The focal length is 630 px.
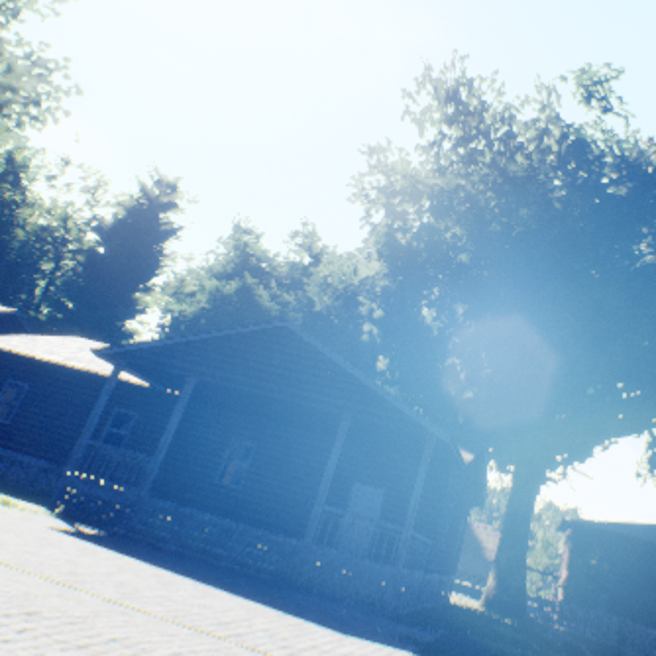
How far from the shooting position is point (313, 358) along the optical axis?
1926 cm

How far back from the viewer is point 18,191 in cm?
5497

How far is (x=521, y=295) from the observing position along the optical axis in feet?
108

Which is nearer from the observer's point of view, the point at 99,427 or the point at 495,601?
the point at 99,427

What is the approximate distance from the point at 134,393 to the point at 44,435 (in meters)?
3.62

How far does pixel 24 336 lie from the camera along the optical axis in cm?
3123

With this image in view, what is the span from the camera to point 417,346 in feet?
105

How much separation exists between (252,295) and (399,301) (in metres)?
35.2

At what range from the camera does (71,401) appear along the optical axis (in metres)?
27.0

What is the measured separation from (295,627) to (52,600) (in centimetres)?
430

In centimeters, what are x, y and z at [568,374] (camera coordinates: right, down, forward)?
(1349, 251, 3355)

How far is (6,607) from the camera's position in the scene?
712cm

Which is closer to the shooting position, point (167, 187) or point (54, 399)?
point (54, 399)

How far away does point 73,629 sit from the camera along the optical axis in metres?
6.95

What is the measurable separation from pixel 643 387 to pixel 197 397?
1026 inches

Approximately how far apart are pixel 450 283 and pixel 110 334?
29839mm

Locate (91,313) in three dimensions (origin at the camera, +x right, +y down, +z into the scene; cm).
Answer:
(-1739, -153, 5214)

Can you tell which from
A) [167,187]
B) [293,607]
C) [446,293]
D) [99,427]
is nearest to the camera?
[293,607]

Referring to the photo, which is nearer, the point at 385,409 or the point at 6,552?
the point at 6,552

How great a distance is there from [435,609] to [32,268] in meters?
46.0

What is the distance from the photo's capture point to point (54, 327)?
52524 mm

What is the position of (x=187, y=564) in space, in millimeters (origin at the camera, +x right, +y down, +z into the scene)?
(-2980, 5273, 15792)

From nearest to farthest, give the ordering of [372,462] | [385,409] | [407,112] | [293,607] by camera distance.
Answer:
[293,607] < [385,409] < [372,462] < [407,112]
